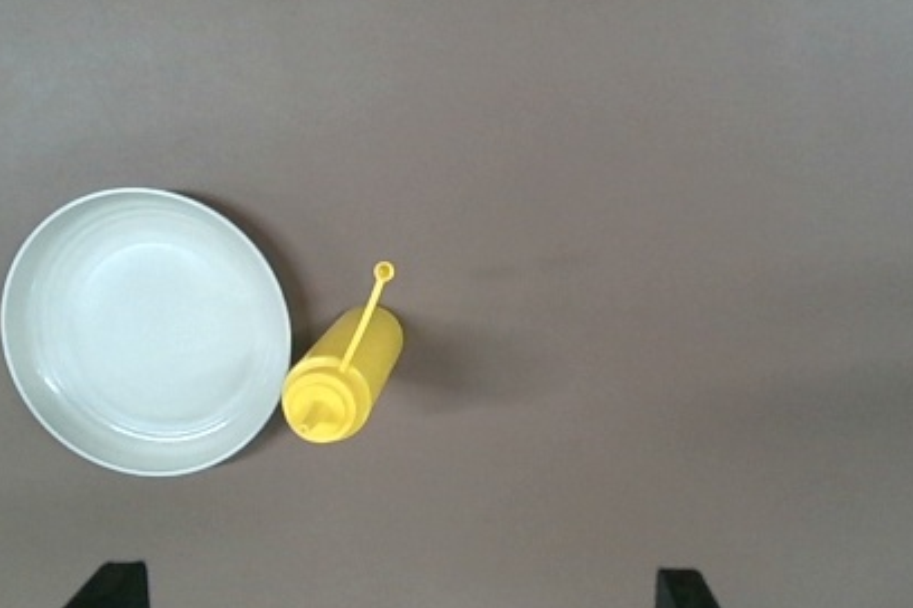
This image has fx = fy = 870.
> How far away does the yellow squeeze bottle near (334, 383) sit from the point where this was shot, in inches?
17.3 in.
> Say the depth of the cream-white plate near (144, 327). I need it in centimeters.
Depth: 59.3 cm.
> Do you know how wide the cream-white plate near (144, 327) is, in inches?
About 7.7 in.
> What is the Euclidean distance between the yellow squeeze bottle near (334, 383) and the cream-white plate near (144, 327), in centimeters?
About 21.8 cm apart.
